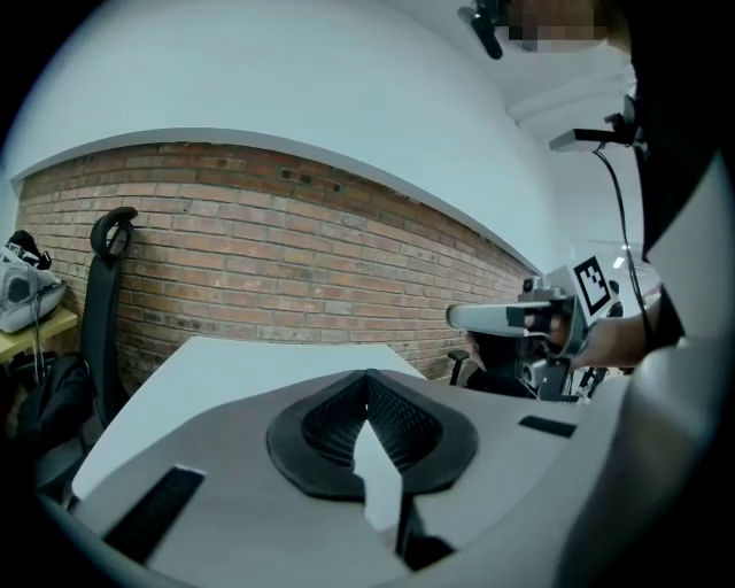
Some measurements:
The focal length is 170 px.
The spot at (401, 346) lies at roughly 32.8 inches from the camera.
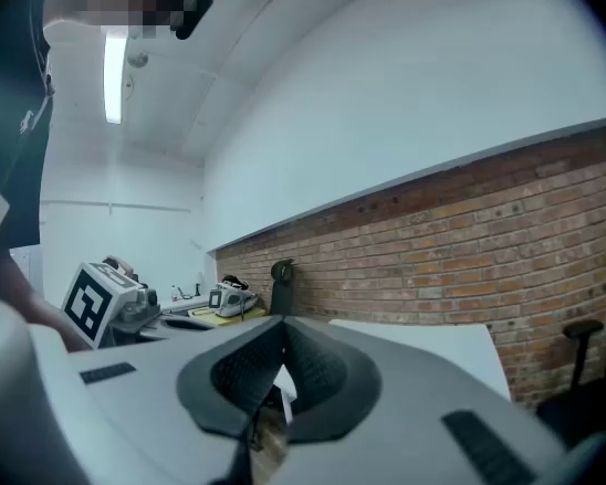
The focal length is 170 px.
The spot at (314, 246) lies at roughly 42.7 inches from the camera.
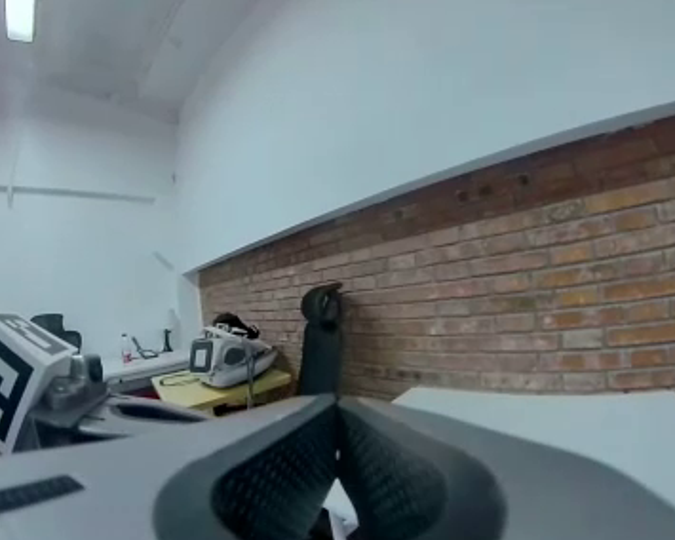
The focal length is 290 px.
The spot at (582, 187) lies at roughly 23.0 inches from the camera.
